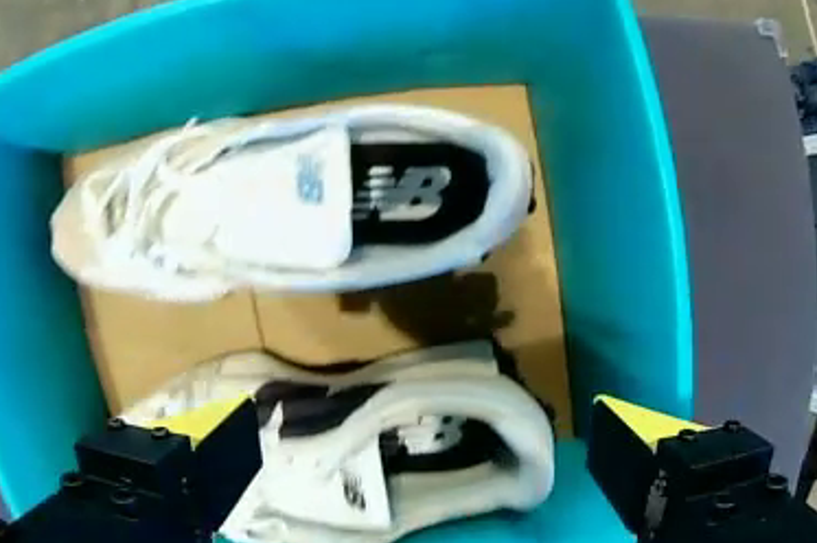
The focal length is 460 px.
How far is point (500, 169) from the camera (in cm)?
19.6
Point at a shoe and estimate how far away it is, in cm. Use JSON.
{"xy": [375, 195], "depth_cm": 24.2}
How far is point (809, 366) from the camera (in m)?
0.363
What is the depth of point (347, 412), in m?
0.219
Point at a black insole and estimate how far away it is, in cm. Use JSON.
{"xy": [419, 191], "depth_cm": 24.2}
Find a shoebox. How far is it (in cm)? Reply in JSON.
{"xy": [544, 27], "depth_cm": 22.7}
